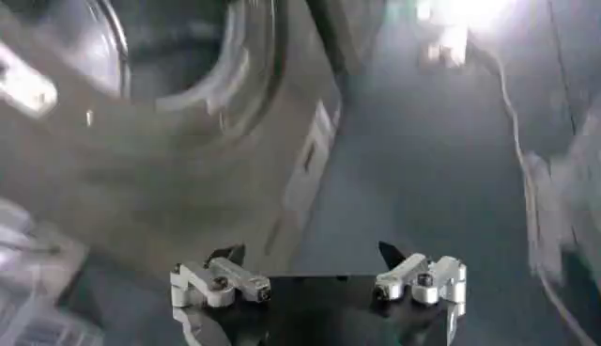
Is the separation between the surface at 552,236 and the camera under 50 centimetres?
yep
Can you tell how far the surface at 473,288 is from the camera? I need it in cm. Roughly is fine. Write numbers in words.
thirty-six centimetres
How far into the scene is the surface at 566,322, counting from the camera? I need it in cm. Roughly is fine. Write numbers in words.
thirty-one centimetres
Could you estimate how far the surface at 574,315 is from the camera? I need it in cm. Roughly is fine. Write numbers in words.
thirty-one centimetres
